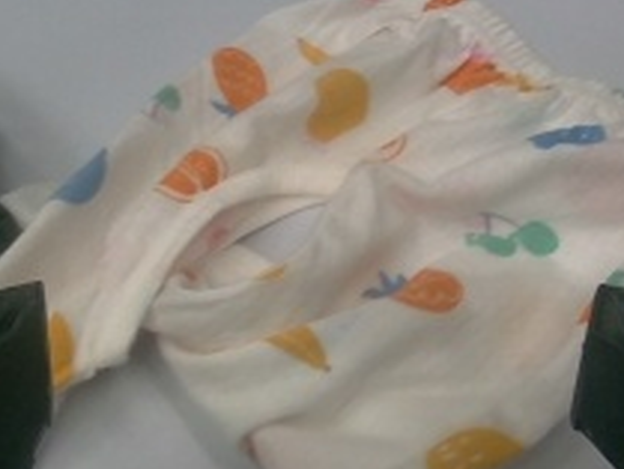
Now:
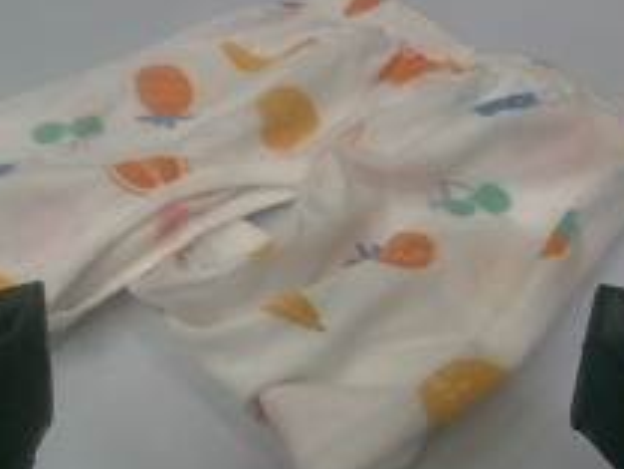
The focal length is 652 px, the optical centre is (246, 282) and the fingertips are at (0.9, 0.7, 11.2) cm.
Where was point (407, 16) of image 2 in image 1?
[488, 20]
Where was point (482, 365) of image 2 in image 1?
[499, 438]
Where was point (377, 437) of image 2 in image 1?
out of view
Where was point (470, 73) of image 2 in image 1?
[539, 93]
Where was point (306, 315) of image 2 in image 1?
[311, 351]
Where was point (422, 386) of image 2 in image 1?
[430, 453]
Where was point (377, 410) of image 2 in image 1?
out of view
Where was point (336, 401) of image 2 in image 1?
[333, 452]
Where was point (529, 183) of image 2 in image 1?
[583, 226]
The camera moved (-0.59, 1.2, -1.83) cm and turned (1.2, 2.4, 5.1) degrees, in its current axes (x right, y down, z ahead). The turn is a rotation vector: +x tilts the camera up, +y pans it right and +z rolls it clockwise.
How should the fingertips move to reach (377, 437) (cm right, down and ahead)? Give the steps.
In image 1: out of view, so can't triangulate
Estimated depth ≈ 17.7 cm
Right of the camera = (x − centre x) × depth / focal length = (377 − 246) × 17.7 / 652 = 3.6 cm
Down from the camera = (y − centre y) × depth / focal length = (437 − 282) × 17.7 / 652 = 4.2 cm
From the fingertips = (right, down, depth) − fingertips = (3.6, 4.2, 17.7) − (0.9, 0.7, 11.2) = (2.7, 3.5, 6.5) cm
If I closed now, would that point be between the fingertips? no
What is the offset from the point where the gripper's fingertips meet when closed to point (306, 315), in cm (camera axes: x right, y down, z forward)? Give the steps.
In image 1: (311, 351)
Lens distortion: small
Corrected for the turn = (311, 351) rotated by (-1.2, -2.4, -5.1) degrees = (290, 360)
Parallax in y = 360 − 315 = 45 px
Pixels from centre = 360 − 282 = 78 px
Depth = (focal length × move down − pixels from centre × move ahead) / parallax = (652 × 1.2 − 78 × (-1.83)) / 45 = (782.4 − (-142.74)) / 45 = 925.14 / 45 = 20.6 cm
Right of the camera = (x − centre x) × depth / focal length = (306 − 246) × 20.6 / 652 = 1.9 cm
Down from the camera = (y − centre y) × depth / focal length = (315 − 282) × 20.6 / 652 = 1.0 cm
From the fingertips = (right, down, depth) − fingertips = (1.9, 1.0, 20.6) − (0.9, 0.7, 11.2) = (1.0, 0.3, 9.4) cm
If I closed now, would that point be between the fingertips? no
